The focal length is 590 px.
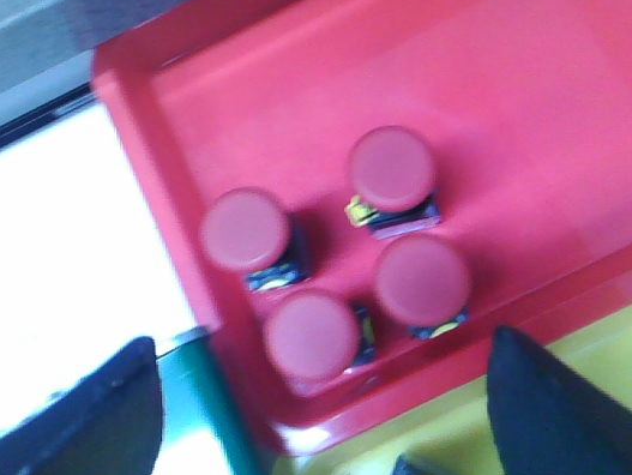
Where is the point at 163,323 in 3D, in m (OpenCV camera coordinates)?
(-0.085, 0.048, 0.333)

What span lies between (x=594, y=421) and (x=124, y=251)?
302 mm

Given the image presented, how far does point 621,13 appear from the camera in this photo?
0.323m

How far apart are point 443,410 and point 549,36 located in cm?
21.1

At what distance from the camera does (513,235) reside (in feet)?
1.015

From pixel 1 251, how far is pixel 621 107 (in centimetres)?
35.9

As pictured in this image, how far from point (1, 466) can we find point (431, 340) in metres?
0.254

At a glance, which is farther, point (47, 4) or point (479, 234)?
point (479, 234)

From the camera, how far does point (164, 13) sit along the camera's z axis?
0.317 metres

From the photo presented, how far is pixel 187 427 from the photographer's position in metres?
0.247

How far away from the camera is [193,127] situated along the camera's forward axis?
0.351 metres

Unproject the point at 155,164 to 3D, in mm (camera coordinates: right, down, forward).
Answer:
(-87, -39, 319)

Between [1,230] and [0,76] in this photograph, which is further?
[1,230]

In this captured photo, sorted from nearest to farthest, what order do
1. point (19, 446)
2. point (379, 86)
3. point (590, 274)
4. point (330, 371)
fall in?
point (19, 446), point (330, 371), point (590, 274), point (379, 86)

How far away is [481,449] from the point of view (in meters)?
0.296

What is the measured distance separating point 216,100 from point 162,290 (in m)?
0.117

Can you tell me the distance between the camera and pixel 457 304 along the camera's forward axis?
0.767 feet

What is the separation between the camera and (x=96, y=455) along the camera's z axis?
0.086 metres

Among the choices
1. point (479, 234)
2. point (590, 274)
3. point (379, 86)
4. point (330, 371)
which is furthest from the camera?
point (379, 86)

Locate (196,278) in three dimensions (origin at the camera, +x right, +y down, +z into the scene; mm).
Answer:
(-61, 21, 302)

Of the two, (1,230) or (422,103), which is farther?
(1,230)

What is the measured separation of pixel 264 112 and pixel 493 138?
0.131 metres

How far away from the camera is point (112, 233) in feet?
1.138
